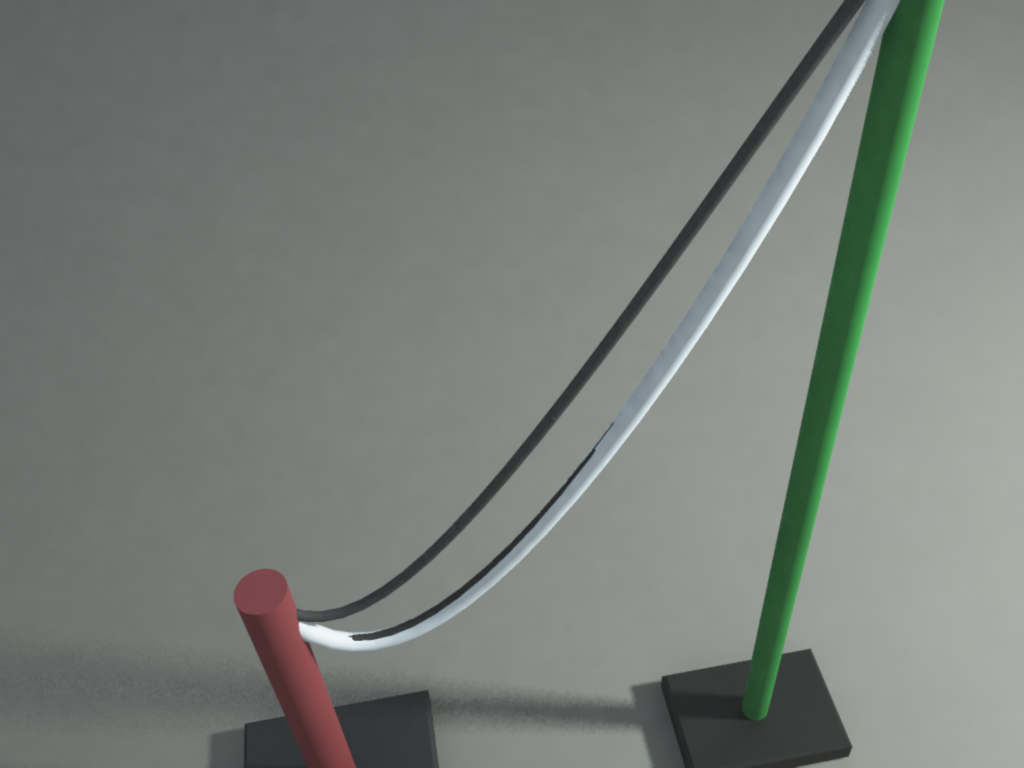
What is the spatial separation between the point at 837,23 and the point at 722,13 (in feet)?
2.916

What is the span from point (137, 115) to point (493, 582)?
0.779m

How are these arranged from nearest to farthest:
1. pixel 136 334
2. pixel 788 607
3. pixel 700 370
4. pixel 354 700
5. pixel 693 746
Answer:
1. pixel 788 607
2. pixel 693 746
3. pixel 354 700
4. pixel 700 370
5. pixel 136 334

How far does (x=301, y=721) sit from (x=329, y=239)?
48.9 cm

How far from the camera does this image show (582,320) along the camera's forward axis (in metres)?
0.762

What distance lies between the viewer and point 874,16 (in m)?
0.259

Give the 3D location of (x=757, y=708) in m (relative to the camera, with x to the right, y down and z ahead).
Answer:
(0.122, 0.161, 0.512)

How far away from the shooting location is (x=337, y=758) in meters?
0.471

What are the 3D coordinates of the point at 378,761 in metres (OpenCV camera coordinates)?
(-0.067, 0.189, 0.517)

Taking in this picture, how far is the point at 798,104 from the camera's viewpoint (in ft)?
3.125

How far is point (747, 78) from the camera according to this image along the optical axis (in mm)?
990

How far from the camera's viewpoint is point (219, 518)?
0.651m

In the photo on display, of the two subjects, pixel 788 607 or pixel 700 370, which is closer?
pixel 788 607

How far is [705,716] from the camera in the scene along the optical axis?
524 millimetres

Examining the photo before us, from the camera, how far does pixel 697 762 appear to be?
1.666 ft

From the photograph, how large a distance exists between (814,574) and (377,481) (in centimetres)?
27.3

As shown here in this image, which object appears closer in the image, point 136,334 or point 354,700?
point 354,700

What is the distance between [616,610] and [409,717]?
0.433 ft

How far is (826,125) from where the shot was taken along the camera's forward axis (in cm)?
27.9

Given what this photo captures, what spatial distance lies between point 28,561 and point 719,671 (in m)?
0.418

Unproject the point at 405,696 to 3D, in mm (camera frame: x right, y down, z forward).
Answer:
(-56, 163, 541)

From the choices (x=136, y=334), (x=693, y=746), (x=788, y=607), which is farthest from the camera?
(x=136, y=334)
